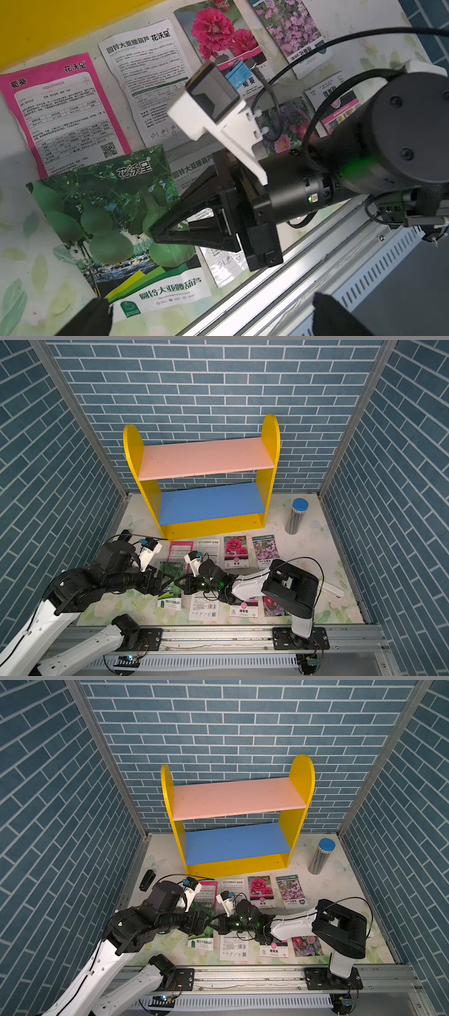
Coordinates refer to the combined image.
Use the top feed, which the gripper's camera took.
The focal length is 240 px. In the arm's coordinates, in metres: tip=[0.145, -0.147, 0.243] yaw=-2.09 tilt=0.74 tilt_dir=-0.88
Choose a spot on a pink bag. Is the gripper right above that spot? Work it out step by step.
Pink bag: at (64, 112)
Where the gripper would land: (153, 244)
Gap right in the picture ≈ -0.119 m
Gap up in the picture ≈ 0.154 m
Picture right, in the arm's axes = (cos(yaw), sin(yaw)) = (cos(-2.09), sin(-2.09)) = (-0.496, -0.868)
Picture up, in the arm's axes = (-sin(yaw), cos(yaw)) = (0.868, -0.496)
Move = gap right × picture right + gap up × picture up = -0.119 × (-0.496, -0.868) + 0.154 × (0.868, -0.496) = (0.193, 0.027) m
Target = tip + move = (0.145, -0.147) + (0.193, 0.027) = (0.338, -0.120) m
Length of the move = √(0.193² + 0.027²) = 0.195 m
Lined up (within 0.02 m)? 0.195 ≥ 0.02, so no
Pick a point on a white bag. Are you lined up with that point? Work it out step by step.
White bag: at (149, 78)
Where the gripper would land: (153, 244)
Gap right in the picture ≈ -0.018 m
Gap up in the picture ≈ 0.215 m
Picture right, in the arm's axes = (cos(yaw), sin(yaw)) = (cos(-2.09), sin(-2.09)) = (-0.496, -0.868)
Picture up, in the arm's axes = (-sin(yaw), cos(yaw)) = (0.868, -0.496)
Move = gap right × picture right + gap up × picture up = -0.018 × (-0.496, -0.868) + 0.215 × (0.868, -0.496) = (0.196, -0.091) m
Target = tip + move = (0.145, -0.147) + (0.196, -0.091) = (0.341, -0.238) m
Length of the move = √(0.196² + (-0.091)²) = 0.216 m
Lined up (within 0.02 m)? 0.216 ≥ 0.02, so no
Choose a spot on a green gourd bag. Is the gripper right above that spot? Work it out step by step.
Green gourd bag: at (113, 216)
Where the gripper would land: (153, 244)
Gap right in the picture ≈ -0.045 m
Gap up in the picture ≈ 0.032 m
Picture right, in the arm's axes = (cos(yaw), sin(yaw)) = (cos(-2.09), sin(-2.09)) = (-0.496, -0.868)
Picture up, in the arm's axes = (-sin(yaw), cos(yaw)) = (0.868, -0.496)
Move = gap right × picture right + gap up × picture up = -0.045 × (-0.496, -0.868) + 0.032 × (0.868, -0.496) = (0.050, 0.023) m
Target = tip + move = (0.145, -0.147) + (0.050, 0.023) = (0.195, -0.124) m
Length of the move = √(0.050² + 0.023²) = 0.055 m
Lined up (within 0.02 m)? 0.055 ≥ 0.02, so no
